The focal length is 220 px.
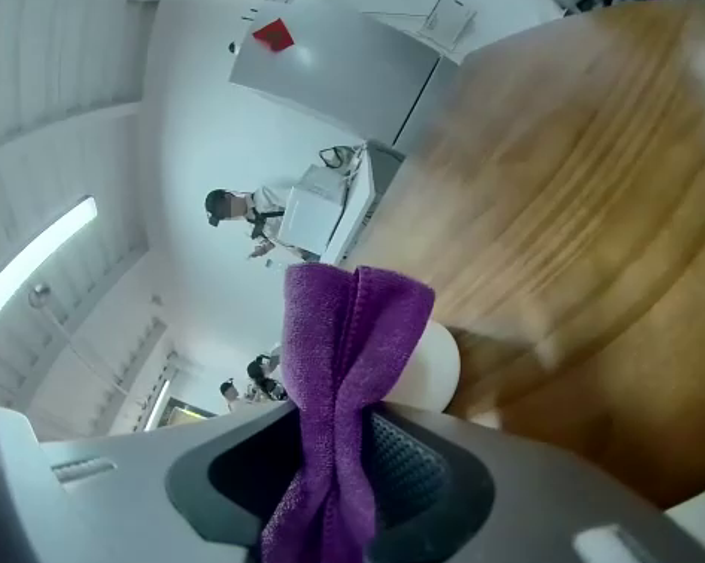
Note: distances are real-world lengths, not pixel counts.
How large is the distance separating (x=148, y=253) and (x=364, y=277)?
11.288 ft

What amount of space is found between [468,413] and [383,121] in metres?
1.168

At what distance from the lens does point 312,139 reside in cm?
154.4

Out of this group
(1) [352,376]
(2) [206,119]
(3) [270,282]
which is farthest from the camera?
(3) [270,282]

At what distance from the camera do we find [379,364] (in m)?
0.097

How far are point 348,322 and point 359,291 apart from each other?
15mm

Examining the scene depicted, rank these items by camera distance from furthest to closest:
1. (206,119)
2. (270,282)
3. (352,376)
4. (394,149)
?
(270,282) > (206,119) > (394,149) > (352,376)

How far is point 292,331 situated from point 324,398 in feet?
0.110

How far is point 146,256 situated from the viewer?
7.598ft

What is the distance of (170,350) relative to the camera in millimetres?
3849

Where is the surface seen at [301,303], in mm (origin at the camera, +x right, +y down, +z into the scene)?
(-23, 10, 102)

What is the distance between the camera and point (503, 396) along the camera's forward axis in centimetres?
11.4

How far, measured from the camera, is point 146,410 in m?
2.979

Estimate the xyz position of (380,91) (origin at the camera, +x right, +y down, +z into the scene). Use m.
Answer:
(0.140, -0.869, 0.870)

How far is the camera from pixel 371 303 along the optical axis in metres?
0.102

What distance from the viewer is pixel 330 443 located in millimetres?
88

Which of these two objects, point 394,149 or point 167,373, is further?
point 167,373

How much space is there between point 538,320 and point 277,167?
78.17 inches

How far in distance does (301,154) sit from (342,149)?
364 mm

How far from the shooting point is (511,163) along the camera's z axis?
17.4 cm

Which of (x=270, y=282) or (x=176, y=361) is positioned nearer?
(x=270, y=282)

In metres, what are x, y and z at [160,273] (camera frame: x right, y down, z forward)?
(-2.655, -0.151, 2.520)

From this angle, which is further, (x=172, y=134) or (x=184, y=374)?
(x=184, y=374)
